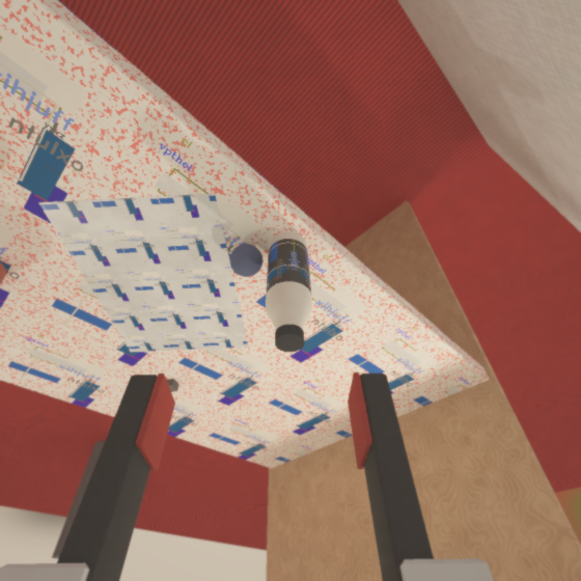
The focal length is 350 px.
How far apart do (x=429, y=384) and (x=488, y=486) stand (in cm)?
19.3

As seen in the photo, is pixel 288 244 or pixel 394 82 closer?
pixel 288 244

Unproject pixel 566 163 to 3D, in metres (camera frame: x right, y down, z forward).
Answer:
(0.407, -0.187, 0.516)

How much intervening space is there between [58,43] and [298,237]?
0.295 meters

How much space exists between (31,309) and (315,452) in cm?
73.2

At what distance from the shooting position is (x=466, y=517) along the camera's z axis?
61.7cm

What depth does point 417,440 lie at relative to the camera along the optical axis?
0.749 metres

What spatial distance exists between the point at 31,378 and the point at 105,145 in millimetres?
537

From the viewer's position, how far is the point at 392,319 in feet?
1.874

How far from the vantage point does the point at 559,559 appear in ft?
1.666

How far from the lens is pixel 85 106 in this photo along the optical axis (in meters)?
0.343

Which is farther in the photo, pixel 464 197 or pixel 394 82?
pixel 464 197

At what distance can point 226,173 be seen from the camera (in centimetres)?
39.4

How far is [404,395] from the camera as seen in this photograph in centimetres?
74.5

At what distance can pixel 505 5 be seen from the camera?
354mm

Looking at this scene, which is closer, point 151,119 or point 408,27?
point 151,119

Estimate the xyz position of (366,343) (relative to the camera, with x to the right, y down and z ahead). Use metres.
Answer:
(0.134, 0.094, 0.616)

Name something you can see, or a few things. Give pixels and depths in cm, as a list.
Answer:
- bottle (288,289): 37.2 cm
- ball (246,259): 43.2 cm
